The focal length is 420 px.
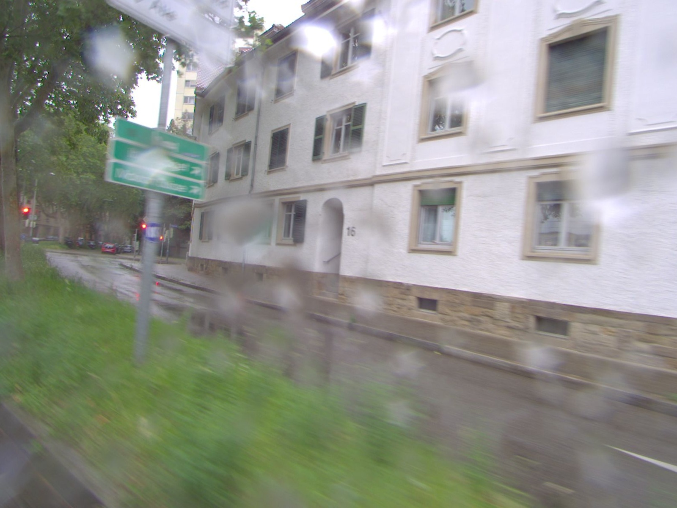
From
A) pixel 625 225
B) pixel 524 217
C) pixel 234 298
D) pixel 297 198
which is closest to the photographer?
pixel 625 225

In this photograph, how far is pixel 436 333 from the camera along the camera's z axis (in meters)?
8.74

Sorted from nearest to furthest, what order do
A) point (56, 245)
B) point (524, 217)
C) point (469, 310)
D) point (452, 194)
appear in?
point (524, 217)
point (469, 310)
point (452, 194)
point (56, 245)

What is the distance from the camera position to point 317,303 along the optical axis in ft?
40.1

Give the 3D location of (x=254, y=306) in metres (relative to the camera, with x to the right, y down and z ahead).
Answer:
(-2.34, 1.40, 11.55)

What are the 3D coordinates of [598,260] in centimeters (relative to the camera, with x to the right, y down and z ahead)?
(514, 13, 828)

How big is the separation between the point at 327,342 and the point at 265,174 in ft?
24.6

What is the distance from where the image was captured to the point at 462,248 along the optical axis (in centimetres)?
1046

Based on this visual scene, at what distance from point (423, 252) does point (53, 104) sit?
9047 millimetres

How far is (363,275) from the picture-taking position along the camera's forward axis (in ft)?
42.9

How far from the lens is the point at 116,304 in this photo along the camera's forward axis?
22.9ft

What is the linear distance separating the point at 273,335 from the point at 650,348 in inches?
479

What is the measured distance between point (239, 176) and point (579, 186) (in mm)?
15433

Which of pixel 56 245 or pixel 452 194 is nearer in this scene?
pixel 452 194

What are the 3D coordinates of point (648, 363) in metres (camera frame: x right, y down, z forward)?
(5.51, 1.87, 7.41)

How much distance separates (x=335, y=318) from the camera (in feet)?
32.8

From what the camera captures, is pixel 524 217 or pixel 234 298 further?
pixel 234 298

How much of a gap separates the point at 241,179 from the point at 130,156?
635 inches

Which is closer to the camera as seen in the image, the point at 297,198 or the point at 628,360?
the point at 628,360

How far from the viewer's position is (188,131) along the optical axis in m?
4.46

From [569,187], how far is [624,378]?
13.7 ft

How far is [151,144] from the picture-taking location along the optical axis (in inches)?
163

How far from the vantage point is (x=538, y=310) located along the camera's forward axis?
8.96m
